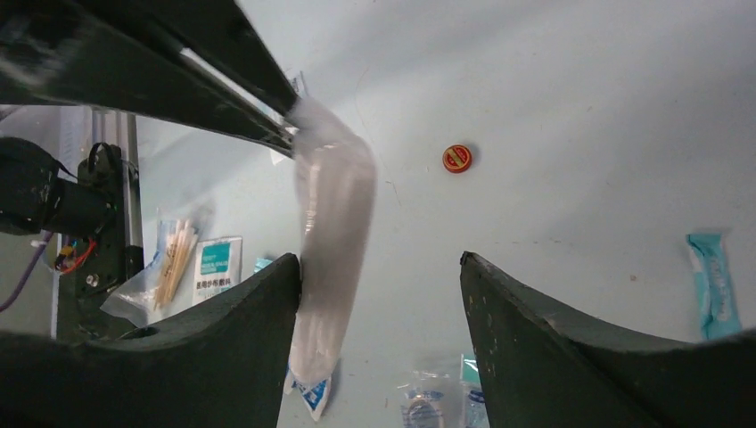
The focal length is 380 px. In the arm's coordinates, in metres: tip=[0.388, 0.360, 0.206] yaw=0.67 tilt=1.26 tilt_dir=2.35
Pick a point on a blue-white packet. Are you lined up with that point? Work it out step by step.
Blue-white packet: at (720, 323)
Where the gripper would land if lowered vertically: (379, 259)
Gap right in the image ≈ 0.179 m
Gap up in the image ≈ -0.014 m
Image right, in the arm's axes = (cos(yaw), sin(yaw)) = (cos(0.67), sin(0.67)) = (0.784, 0.621)
Image up, in the arm's axes = (-sin(yaw), cos(yaw)) = (-0.621, 0.784)
Move = gap right · image right + gap up · image up = 0.179 · (0.784, 0.621) + (-0.014) · (-0.621, 0.784) = (0.149, 0.100) m
Goal = tip + move = (0.388, 0.360) + (0.149, 0.100) = (0.537, 0.460) m
Length of the move = √(0.149² + 0.100²) = 0.179 m
Lined up (within 0.02 m)? 0.179 ≥ 0.02, so no
